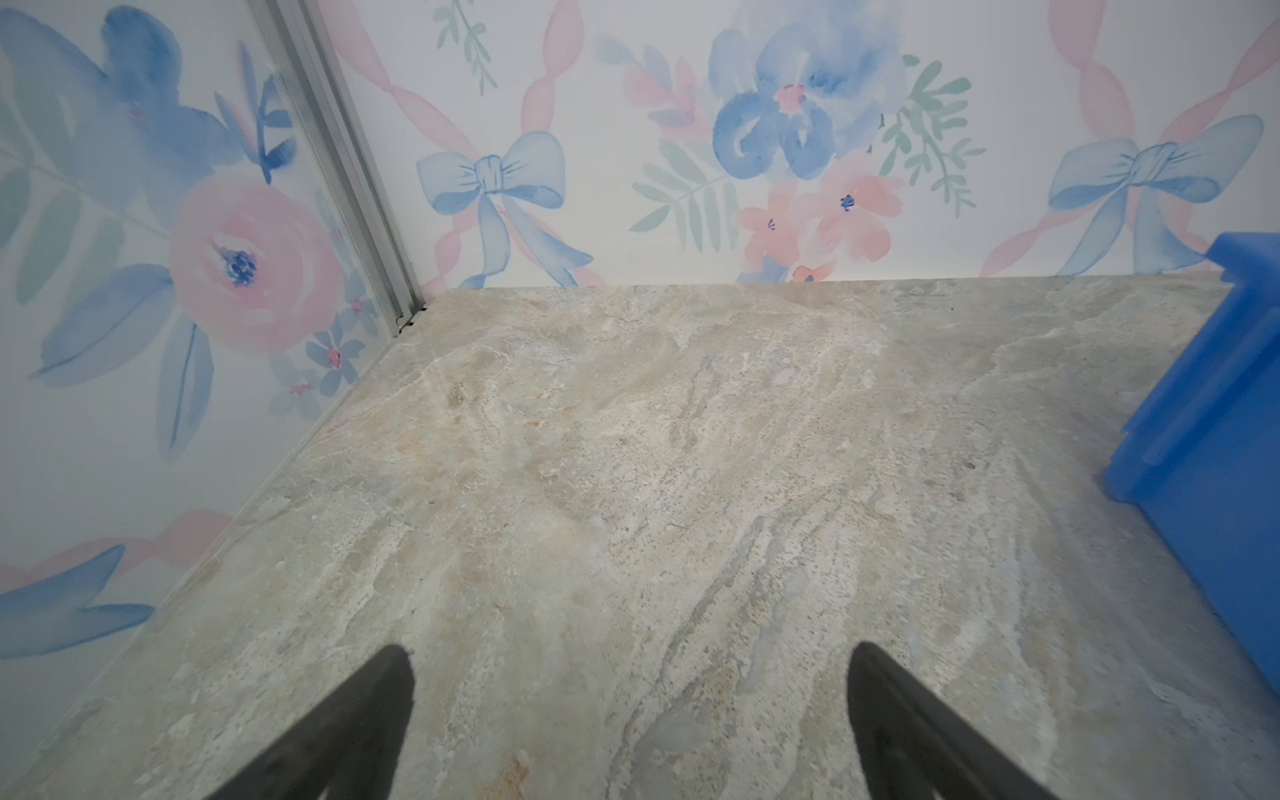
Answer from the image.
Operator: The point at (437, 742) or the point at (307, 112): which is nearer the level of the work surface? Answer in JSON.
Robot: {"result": "point at (437, 742)"}
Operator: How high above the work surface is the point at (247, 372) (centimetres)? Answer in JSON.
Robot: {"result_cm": 2.6}
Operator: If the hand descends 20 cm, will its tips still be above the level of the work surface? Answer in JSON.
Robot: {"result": false}
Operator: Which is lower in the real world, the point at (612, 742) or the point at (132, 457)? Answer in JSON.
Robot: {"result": "point at (612, 742)"}
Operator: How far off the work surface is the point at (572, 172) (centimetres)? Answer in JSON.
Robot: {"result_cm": 9.2}
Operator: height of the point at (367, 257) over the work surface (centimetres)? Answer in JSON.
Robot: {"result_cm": 4.2}
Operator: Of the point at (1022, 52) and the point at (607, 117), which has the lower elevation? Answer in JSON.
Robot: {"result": "point at (607, 117)"}
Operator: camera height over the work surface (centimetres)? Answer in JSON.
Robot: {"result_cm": 19.3}
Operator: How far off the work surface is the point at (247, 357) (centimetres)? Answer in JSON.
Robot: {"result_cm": 3.3}
